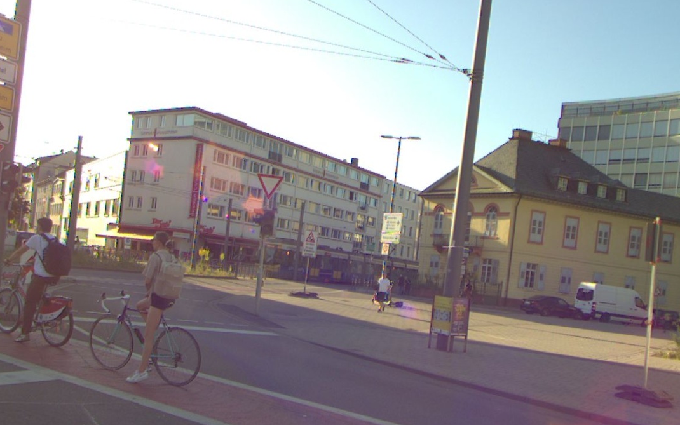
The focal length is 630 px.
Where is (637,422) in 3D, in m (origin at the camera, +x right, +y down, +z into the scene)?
(4.21, 2.89, 8.96)

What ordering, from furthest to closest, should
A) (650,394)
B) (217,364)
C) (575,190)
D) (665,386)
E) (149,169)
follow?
1. (149,169)
2. (575,190)
3. (665,386)
4. (650,394)
5. (217,364)

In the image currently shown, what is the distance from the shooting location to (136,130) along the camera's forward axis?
231 ft

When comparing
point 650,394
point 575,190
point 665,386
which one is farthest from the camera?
point 575,190

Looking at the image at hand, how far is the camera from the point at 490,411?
8.55 metres

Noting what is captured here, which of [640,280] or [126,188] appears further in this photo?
[126,188]

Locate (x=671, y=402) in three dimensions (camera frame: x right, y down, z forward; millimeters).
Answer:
(5703, 3170, 10970)

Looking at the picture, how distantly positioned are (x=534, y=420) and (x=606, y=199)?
52.6 meters

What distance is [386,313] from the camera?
27141mm

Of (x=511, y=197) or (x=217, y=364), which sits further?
(x=511, y=197)

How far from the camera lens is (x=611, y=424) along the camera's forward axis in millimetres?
8964

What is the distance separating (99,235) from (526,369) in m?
61.3

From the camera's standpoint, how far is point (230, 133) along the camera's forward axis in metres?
70.2

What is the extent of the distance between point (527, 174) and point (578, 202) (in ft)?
15.2

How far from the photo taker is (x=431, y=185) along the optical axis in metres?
57.8

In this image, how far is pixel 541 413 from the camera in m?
9.11

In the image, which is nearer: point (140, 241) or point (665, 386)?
point (665, 386)

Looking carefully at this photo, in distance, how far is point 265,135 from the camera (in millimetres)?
74137

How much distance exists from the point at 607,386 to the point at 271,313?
1137 centimetres

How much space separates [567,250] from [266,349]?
46448 mm

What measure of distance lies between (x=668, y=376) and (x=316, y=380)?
9603mm

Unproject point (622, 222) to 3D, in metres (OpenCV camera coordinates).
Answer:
(24.30, 0.94, 55.96)

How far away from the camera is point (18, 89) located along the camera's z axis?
53.9 ft
